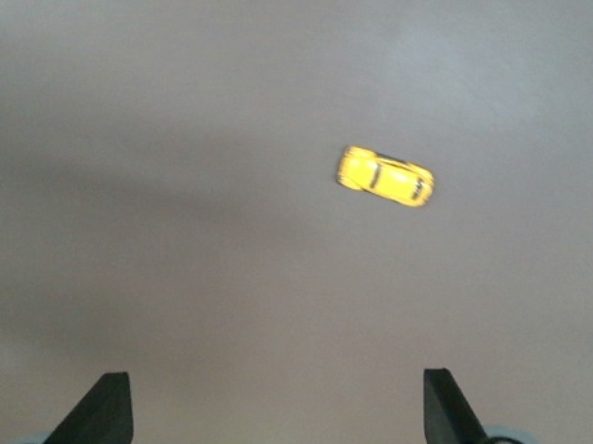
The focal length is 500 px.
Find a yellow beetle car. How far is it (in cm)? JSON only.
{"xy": [395, 180], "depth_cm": 55.6}
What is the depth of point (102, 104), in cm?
56.7
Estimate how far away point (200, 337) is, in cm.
62.5
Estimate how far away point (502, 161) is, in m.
0.571
